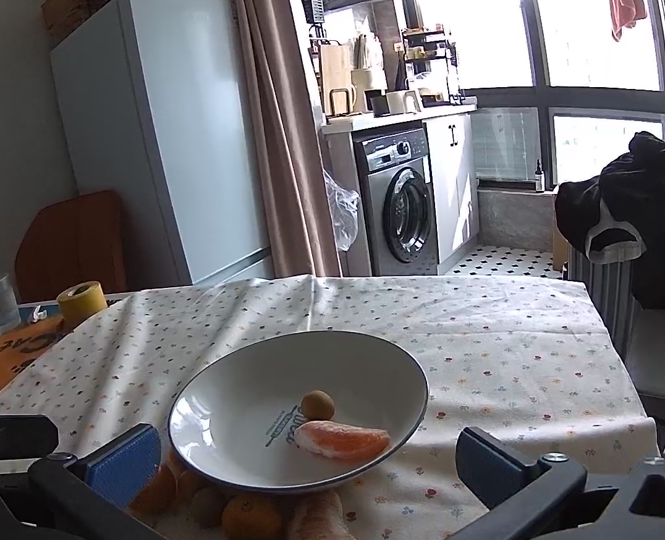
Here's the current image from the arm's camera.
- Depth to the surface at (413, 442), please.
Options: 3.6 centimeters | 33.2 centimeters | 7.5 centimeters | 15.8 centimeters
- 33.2 centimeters
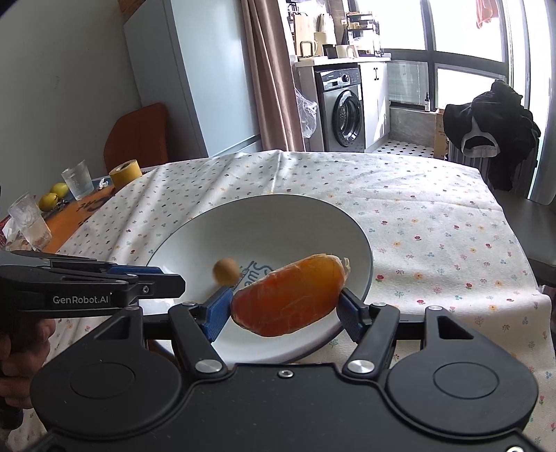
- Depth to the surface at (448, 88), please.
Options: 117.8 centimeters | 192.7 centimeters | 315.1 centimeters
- 192.7 centimeters
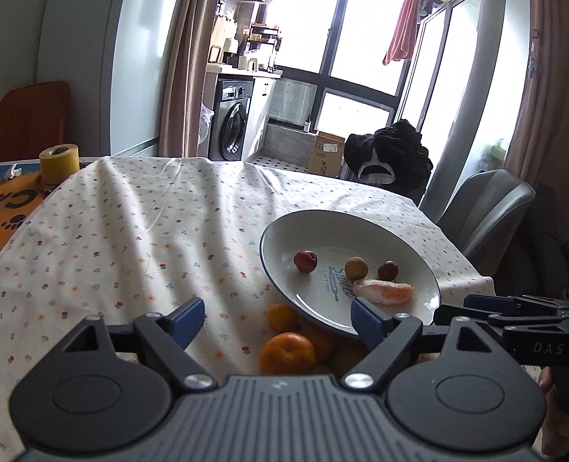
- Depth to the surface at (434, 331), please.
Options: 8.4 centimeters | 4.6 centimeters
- 8.4 centimeters
